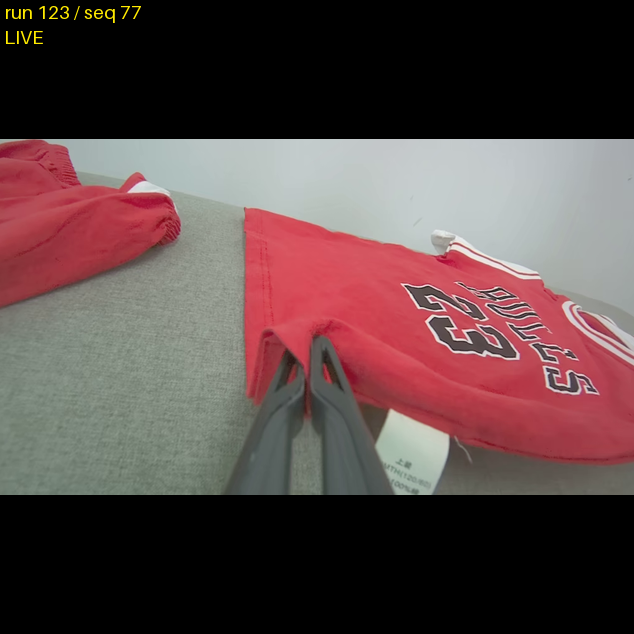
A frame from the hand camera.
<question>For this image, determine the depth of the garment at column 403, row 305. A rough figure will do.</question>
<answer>24 cm</answer>
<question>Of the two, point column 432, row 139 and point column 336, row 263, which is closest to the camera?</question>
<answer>point column 336, row 263</answer>
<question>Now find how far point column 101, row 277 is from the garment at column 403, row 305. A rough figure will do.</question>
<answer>21 cm</answer>
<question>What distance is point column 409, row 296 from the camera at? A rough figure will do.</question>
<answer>26 cm</answer>
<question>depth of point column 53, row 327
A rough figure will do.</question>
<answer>14 cm</answer>
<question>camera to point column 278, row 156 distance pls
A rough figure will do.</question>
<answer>47 cm</answer>
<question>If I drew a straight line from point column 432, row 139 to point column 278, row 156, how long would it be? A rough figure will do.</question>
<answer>25 cm</answer>
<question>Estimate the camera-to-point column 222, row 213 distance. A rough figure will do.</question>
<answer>30 cm</answer>
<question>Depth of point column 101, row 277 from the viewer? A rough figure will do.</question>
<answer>17 cm</answer>
